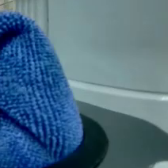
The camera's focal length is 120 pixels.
distance camera the spot at (97, 18)
1) 34.0 centimeters
2) 16.6 centimeters
3) 3.9 centimeters
4) 8.1 centimeters
-> 4
Could you estimate how far the spot at (50, 17) is from the camera?
1) 9.0 centimeters
2) 18.0 centimeters
-> 1
the depth at the spot at (82, 6)?
1) 12.8 centimeters
2) 8.0 centimeters
-> 2
Give the depth of the spot at (48, 11) relative to the camera.
1) 2.9 centimeters
2) 1.7 centimeters
3) 9.0 centimeters
4) 5.1 centimeters
-> 3
Tell me the distance between the camera and the spot at (90, 36).
1) 4.3 centimeters
2) 8.7 centimeters
-> 2
